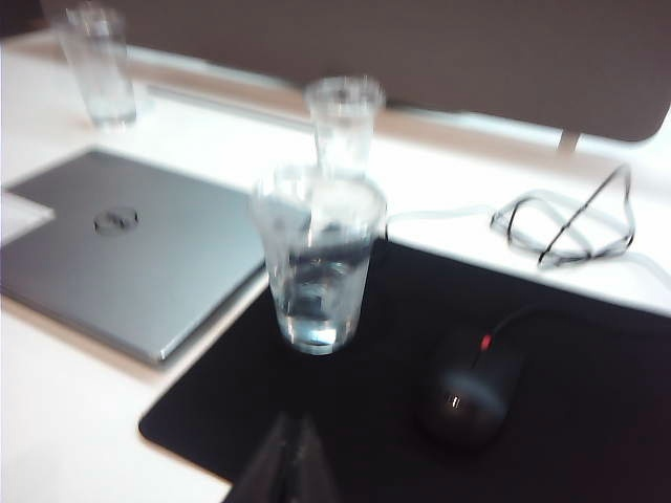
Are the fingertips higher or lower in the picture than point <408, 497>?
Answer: higher
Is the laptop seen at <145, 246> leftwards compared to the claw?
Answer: yep
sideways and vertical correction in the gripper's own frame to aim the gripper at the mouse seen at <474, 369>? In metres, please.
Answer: 0.095 m right, 0.155 m down
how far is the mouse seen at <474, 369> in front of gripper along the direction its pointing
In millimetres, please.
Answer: about 172 mm
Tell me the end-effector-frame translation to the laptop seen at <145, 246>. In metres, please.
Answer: 0.180 m left, 0.148 m down, 0.315 m forward
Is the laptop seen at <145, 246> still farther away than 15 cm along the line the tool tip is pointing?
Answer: yep
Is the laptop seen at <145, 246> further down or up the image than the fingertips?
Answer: up
